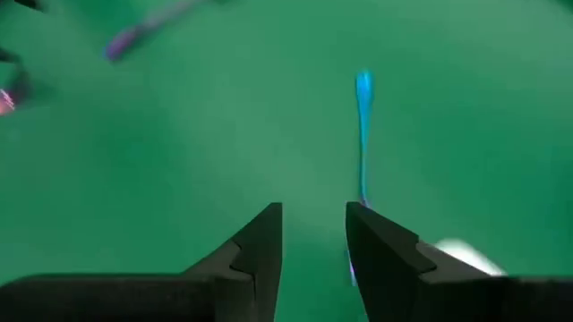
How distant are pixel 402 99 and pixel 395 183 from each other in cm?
8.8

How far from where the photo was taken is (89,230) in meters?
0.264

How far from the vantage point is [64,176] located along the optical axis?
0.278 metres

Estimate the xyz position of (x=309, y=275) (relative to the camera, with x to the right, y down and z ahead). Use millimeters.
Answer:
(19, 99, 252)

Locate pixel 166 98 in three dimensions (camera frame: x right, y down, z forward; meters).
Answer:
(-0.124, -0.066, 0.298)

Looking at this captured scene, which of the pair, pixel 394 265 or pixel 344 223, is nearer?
pixel 394 265

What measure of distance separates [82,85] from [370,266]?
0.345 m

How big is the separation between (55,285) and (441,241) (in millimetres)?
283

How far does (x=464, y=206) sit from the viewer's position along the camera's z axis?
10.44 inches

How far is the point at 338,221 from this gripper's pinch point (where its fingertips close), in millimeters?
162

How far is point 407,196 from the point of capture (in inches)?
10.57

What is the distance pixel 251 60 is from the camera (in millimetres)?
309

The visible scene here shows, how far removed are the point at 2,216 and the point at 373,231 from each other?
1.143 feet

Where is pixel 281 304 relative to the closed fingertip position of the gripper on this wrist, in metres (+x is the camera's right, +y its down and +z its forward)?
(-0.016, 0.102, 0.137)

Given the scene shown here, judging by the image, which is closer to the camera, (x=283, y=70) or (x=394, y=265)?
(x=394, y=265)

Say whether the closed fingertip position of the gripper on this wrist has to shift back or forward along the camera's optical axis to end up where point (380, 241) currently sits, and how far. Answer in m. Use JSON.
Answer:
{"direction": "back", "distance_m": 0.034}

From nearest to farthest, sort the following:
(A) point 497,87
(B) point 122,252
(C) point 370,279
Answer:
(C) point 370,279 → (B) point 122,252 → (A) point 497,87

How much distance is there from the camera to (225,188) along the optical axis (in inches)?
10.75

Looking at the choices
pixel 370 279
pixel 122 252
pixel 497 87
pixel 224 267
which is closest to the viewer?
pixel 224 267

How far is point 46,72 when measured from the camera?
0.309m

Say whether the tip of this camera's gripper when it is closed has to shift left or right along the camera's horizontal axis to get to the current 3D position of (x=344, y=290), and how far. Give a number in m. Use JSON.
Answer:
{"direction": "right", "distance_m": 0.038}

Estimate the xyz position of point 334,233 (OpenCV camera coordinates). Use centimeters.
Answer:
(4.2, 6.3, 26.1)

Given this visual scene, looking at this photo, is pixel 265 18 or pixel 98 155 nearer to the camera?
pixel 98 155

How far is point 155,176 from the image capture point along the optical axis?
0.277 m

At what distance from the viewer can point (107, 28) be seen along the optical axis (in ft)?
1.056

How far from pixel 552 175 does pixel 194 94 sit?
1.172ft

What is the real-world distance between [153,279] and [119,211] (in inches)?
10.80
